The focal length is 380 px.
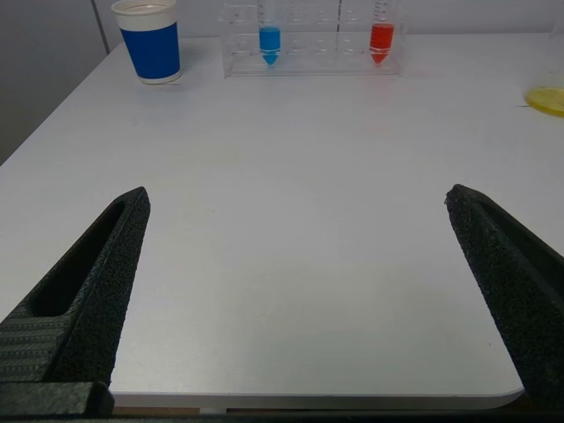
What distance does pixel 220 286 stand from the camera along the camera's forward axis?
25.5cm

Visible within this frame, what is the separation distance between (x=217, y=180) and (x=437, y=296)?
7.99 inches

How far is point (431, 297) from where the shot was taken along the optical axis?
24.7 centimetres

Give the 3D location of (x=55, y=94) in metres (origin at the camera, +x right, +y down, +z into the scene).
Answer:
(-0.470, -0.242, 0.767)

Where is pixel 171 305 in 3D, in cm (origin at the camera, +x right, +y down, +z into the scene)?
(-7.1, 6.1, 24.4)

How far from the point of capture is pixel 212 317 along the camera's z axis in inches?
9.36

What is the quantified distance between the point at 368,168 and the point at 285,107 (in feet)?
0.477

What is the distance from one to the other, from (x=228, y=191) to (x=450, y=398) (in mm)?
220

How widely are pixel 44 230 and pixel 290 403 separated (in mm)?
234

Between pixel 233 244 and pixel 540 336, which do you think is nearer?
pixel 540 336

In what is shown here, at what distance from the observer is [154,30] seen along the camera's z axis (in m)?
0.446

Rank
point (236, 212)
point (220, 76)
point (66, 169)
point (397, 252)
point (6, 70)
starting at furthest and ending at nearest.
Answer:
1. point (6, 70)
2. point (220, 76)
3. point (66, 169)
4. point (236, 212)
5. point (397, 252)

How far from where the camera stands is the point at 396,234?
290 mm

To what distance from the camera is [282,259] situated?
0.272m

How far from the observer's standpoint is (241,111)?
1.432 feet

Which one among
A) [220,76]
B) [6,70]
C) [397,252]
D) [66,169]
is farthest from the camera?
[6,70]

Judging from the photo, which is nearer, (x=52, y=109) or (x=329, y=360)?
(x=329, y=360)

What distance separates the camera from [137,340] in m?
0.227

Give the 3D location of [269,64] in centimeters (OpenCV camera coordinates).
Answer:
(-1.8, -20.0, 51.6)

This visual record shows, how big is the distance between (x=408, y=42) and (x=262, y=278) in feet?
1.705

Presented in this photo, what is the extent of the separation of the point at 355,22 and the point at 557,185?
17.22 inches

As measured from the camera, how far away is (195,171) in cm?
35.3

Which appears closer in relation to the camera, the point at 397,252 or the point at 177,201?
the point at 397,252
